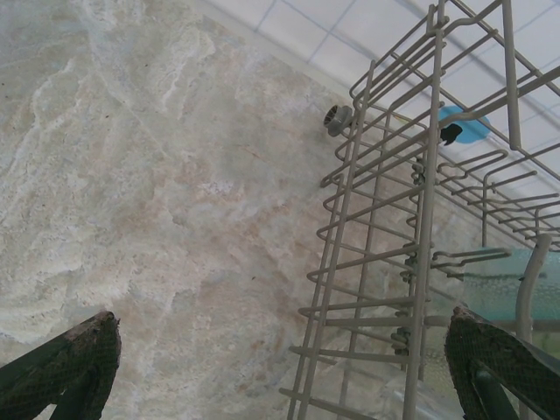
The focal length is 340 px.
Give me the side offset to the rack near (395, 178), measured from the fingertips. (in cm) Right: 13.1 cm.
Camera-to-rack near (395, 178) range, in cm? 39.3 cm.
